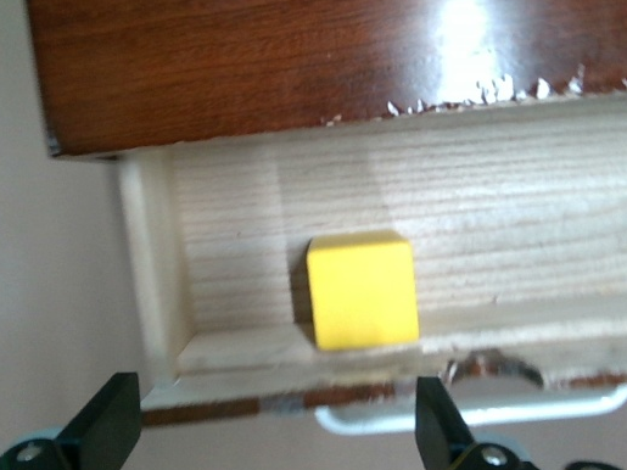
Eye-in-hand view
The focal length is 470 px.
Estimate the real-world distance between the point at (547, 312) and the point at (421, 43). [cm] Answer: 16.5 cm
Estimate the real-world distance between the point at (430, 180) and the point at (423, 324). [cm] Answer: 8.0 cm
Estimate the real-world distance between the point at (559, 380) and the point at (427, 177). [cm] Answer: 12.1 cm
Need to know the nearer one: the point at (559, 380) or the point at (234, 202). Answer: the point at (559, 380)
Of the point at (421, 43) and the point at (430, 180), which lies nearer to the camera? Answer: the point at (421, 43)
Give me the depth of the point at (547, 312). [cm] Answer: 25.7 cm
